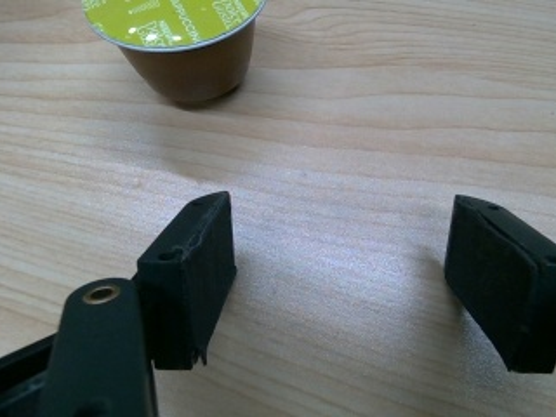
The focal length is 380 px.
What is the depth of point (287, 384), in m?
0.093
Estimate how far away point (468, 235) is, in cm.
8.5
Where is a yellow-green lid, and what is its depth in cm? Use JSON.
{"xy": [146, 25], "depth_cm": 10.2}
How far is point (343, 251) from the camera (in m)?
0.111
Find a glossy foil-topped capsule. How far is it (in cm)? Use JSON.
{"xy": [181, 39], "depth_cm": 10.0}
